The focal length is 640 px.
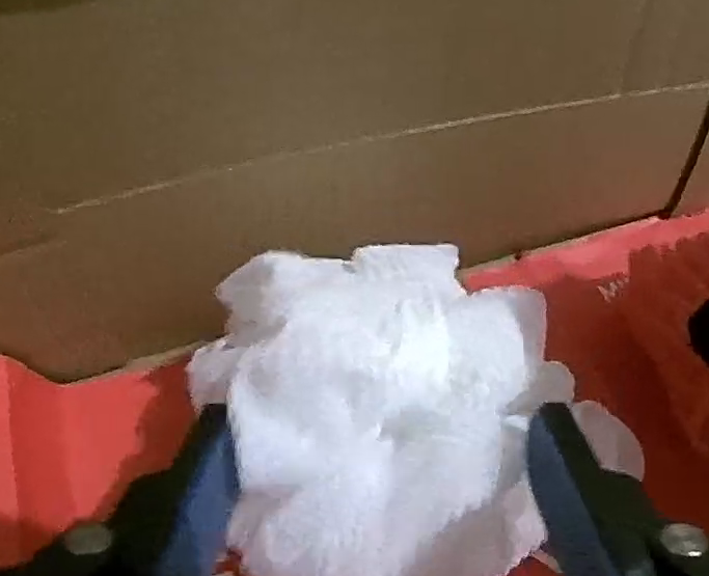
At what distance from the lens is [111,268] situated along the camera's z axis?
0.520 feet

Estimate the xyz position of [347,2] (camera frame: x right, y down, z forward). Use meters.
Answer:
(-0.002, -0.059, 0.124)

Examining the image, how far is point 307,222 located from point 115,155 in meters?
0.06

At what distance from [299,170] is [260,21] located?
4.4 cm

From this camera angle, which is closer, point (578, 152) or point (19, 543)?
point (19, 543)

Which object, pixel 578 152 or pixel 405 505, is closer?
pixel 405 505

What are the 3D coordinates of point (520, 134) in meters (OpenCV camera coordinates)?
(0.047, -0.044, 0.175)

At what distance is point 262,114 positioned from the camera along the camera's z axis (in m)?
0.14

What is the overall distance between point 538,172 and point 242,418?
0.392 feet

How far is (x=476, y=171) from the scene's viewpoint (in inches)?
7.10

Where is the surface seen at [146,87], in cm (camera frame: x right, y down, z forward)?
(-4.3, -4.1, 12.3)

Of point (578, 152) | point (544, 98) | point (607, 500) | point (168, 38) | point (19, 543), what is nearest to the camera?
point (607, 500)

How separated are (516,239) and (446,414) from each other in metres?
0.10

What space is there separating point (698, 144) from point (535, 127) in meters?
0.08

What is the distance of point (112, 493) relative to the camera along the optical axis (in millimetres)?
168

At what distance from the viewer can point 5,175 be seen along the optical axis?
12.4 cm

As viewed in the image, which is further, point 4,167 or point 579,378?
point 579,378

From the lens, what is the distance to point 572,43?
6.03 inches

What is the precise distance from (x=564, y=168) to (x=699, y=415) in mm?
88

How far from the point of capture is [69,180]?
0.434ft

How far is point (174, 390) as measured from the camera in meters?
0.19

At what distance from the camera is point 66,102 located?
0.12 meters

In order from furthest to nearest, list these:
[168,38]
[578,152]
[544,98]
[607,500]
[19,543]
[578,152] → [544,98] → [19,543] → [168,38] → [607,500]
